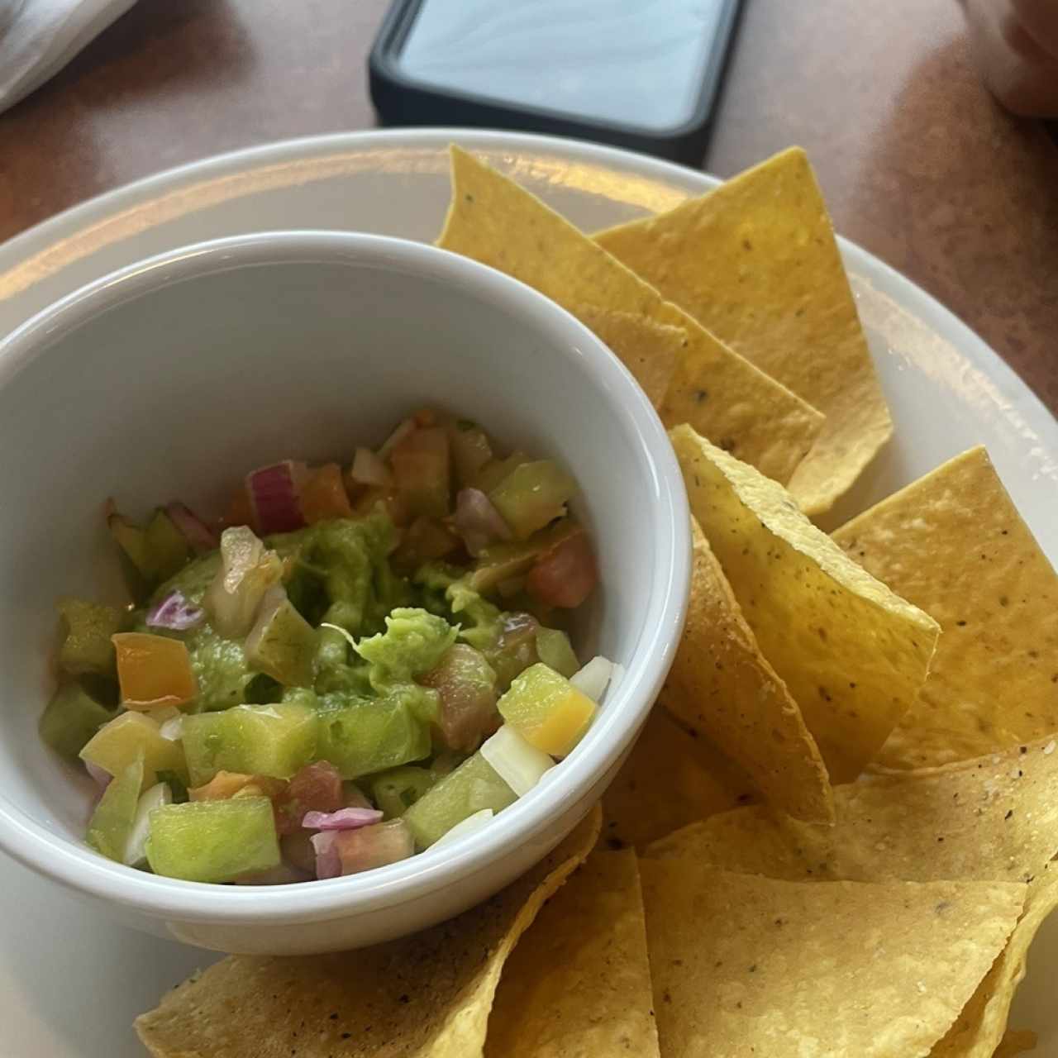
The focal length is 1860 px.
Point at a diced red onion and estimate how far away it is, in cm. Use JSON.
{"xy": [340, 819], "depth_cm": 24.6}
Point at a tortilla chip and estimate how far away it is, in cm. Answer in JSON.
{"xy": [612, 287], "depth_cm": 29.9}
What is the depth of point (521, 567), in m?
0.278
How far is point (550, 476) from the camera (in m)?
0.281
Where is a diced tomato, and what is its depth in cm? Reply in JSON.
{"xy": [464, 698], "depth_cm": 25.7}
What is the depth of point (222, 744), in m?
0.249
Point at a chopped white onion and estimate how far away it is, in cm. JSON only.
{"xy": [144, 822], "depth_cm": 24.8}
